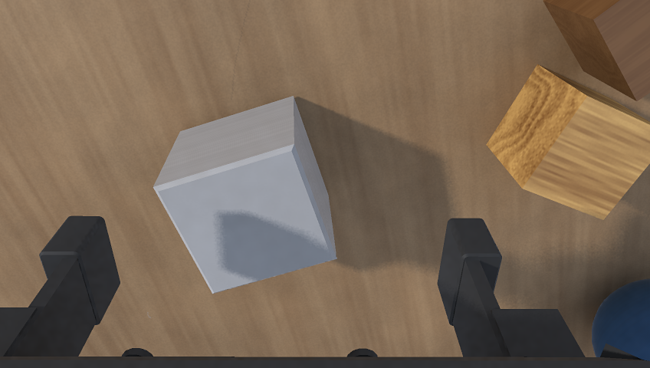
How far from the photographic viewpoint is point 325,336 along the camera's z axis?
24.2 centimetres

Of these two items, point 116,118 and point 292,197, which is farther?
point 116,118

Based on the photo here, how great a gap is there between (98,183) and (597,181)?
0.182 m

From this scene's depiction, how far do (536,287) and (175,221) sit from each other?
0.172 metres

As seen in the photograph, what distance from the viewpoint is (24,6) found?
16.1 cm

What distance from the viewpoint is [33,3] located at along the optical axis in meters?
0.161

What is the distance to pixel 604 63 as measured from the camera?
0.158 m

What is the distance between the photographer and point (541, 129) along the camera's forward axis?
6.55 inches

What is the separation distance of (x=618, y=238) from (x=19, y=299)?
0.269 metres

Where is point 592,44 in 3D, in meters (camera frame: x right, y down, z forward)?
(0.084, -0.044, 0.157)

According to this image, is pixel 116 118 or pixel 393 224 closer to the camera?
pixel 116 118

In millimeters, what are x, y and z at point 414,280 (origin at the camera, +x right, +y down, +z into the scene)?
(41, 45, 228)

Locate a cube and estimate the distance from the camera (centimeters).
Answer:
(572, 143), 15.9 centimeters

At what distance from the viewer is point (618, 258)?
22.9 centimetres

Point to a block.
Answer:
(248, 196)

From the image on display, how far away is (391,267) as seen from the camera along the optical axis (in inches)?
8.80

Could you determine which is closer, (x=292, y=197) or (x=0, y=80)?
(x=292, y=197)

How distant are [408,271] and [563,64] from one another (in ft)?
0.350

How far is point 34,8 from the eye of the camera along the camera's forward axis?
0.161 metres
